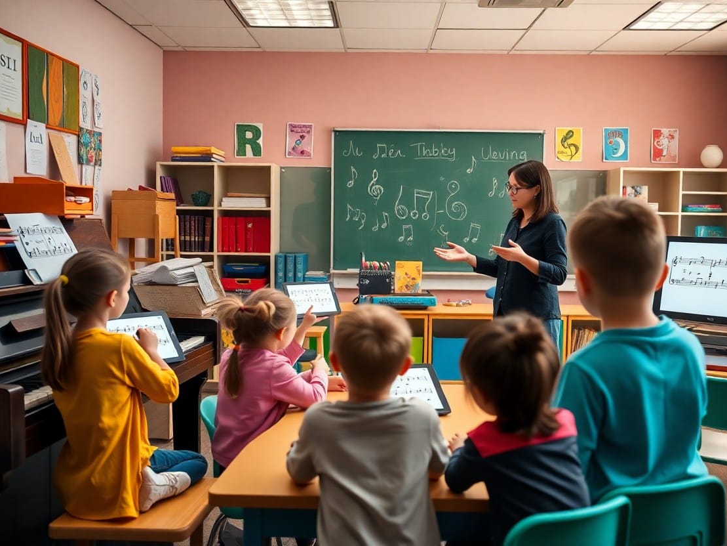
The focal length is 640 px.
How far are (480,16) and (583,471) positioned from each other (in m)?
3.71

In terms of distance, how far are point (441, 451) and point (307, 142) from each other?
14.0 feet

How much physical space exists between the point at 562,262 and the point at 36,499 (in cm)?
220

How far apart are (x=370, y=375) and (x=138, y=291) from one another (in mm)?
2409

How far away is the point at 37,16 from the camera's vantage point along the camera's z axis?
353 cm

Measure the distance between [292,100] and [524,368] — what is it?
14.7ft

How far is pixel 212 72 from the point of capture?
5.25 metres

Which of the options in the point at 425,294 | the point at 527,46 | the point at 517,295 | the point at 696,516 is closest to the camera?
the point at 696,516

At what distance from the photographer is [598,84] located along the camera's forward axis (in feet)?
16.9

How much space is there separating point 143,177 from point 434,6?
2532 mm

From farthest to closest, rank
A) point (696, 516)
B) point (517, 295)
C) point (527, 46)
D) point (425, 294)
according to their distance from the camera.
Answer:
1. point (527, 46)
2. point (425, 294)
3. point (517, 295)
4. point (696, 516)

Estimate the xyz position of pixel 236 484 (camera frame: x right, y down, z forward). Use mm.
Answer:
(-256, 426, 1297)

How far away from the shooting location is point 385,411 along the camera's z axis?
48.3 inches

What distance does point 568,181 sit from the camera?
520 cm

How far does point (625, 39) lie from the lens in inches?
186

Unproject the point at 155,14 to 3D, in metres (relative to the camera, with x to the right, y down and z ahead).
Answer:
(-1.40, -1.74, 4.34)

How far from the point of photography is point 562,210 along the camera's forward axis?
5.22 metres

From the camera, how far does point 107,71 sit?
4.35m

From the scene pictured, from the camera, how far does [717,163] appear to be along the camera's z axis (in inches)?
193

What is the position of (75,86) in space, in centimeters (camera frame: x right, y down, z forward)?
(-174, -113, 391)

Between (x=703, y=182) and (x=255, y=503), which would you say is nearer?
(x=255, y=503)

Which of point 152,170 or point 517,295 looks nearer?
point 517,295

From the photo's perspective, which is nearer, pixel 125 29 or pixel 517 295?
pixel 517 295
